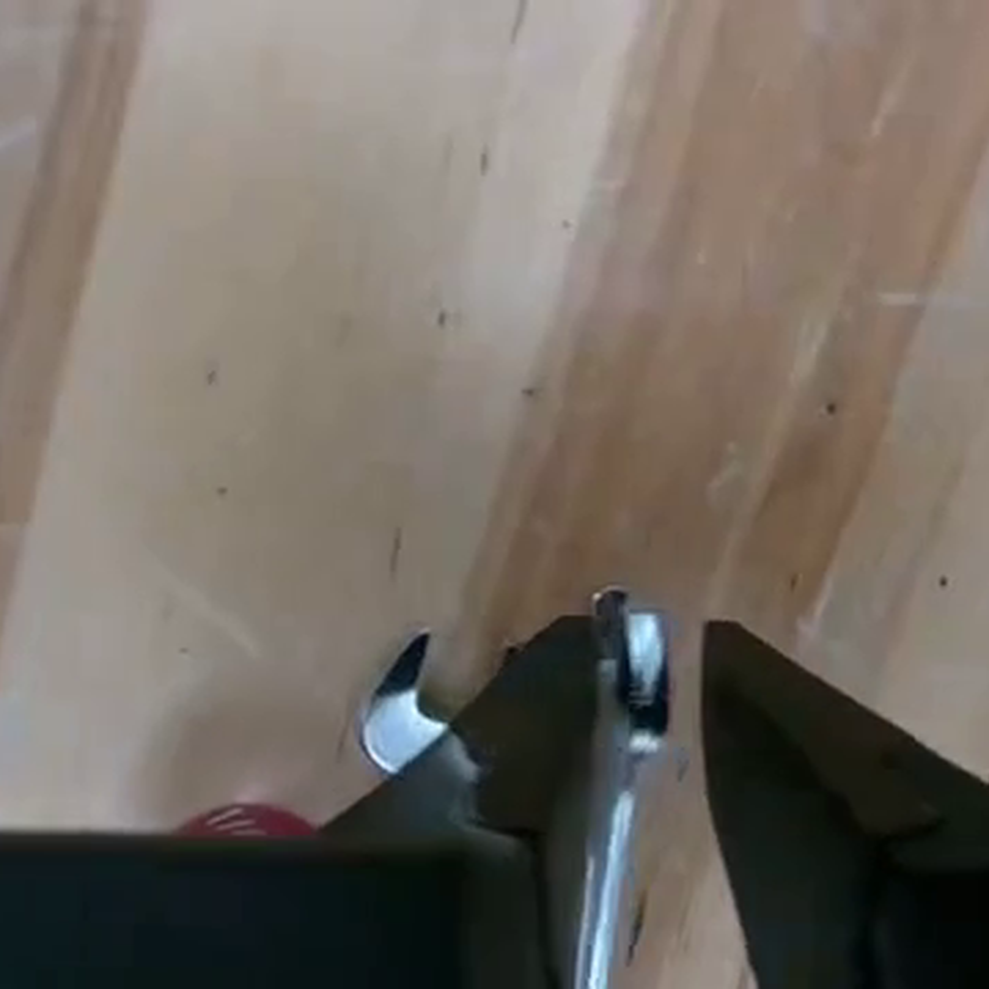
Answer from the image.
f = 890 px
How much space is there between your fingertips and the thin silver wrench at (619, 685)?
roughly 0.007 m
